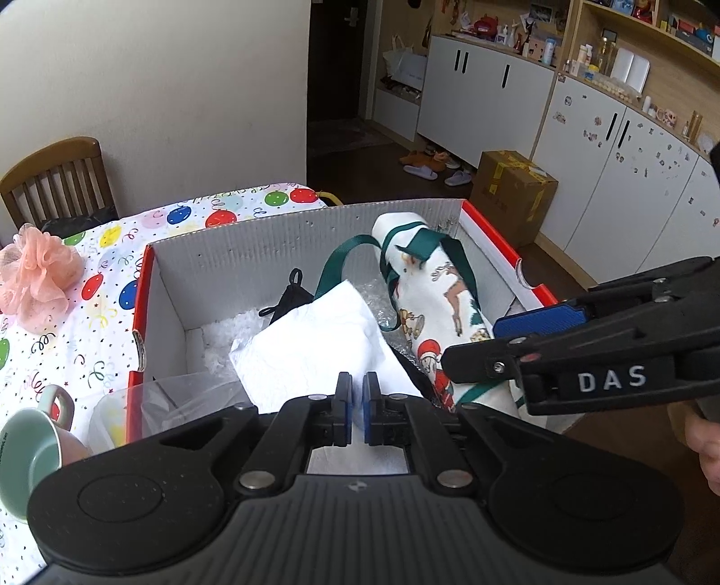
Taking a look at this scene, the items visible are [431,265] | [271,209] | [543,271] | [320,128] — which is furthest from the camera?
[320,128]

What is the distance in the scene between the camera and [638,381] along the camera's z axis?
6.1 centimetres

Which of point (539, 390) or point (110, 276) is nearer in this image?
point (539, 390)

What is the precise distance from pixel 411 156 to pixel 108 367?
7.783 ft

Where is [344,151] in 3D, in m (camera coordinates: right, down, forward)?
(-0.089, -1.097, 2.329)

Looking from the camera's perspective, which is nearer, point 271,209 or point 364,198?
point 271,209

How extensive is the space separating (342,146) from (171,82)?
5.723ft

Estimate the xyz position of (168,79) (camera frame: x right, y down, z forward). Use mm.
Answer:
(-585, -686, 757)

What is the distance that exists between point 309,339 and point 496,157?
5.544 feet

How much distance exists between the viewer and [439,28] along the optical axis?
170.4cm

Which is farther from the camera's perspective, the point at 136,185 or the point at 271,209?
the point at 136,185

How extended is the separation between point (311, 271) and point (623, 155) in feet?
5.273

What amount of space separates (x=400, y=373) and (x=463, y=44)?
7.329 ft

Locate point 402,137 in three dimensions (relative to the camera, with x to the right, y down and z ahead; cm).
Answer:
(37.0, -130.3, 247.2)

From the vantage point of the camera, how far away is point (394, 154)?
236.2 centimetres

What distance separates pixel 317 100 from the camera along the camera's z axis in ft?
8.234

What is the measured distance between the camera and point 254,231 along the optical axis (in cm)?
24.9

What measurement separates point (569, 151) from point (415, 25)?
1.696m

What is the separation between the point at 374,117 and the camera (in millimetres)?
2689

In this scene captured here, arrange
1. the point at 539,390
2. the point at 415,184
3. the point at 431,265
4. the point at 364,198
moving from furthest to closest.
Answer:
the point at 415,184, the point at 364,198, the point at 431,265, the point at 539,390

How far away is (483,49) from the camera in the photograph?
1471mm

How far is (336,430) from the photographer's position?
9.8 centimetres

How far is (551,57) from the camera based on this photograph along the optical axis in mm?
1195
